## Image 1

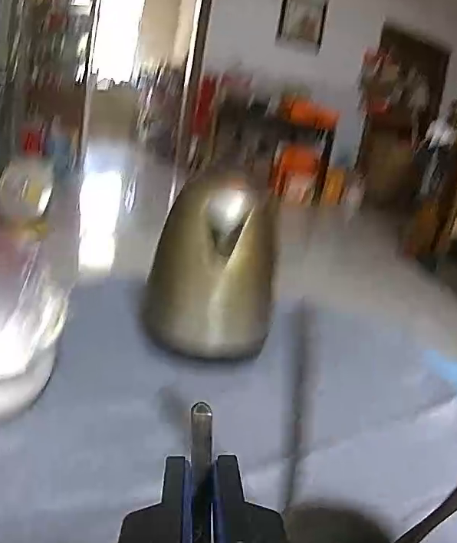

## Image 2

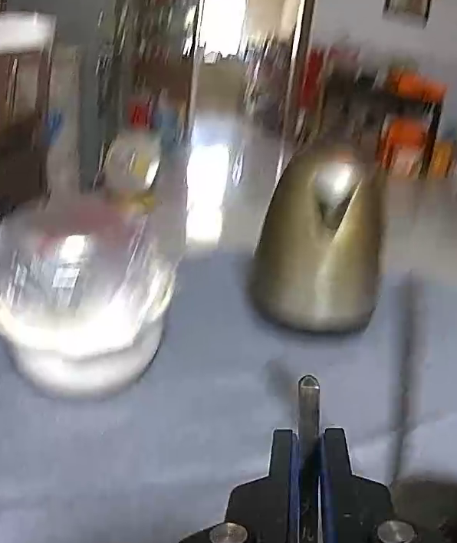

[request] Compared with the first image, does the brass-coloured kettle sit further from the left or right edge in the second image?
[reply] left
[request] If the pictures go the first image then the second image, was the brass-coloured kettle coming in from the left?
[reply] yes
